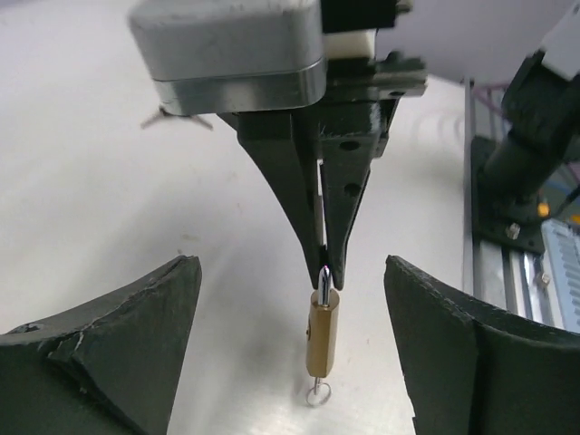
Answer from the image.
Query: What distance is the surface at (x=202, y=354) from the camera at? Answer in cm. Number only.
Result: 23.7
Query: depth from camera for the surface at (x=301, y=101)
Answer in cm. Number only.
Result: 8.3
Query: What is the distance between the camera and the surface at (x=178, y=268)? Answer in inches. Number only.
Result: 4.9
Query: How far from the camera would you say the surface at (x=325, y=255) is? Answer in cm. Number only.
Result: 19.6
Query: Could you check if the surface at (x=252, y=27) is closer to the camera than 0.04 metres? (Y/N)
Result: N.
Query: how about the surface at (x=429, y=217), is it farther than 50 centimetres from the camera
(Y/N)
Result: N.
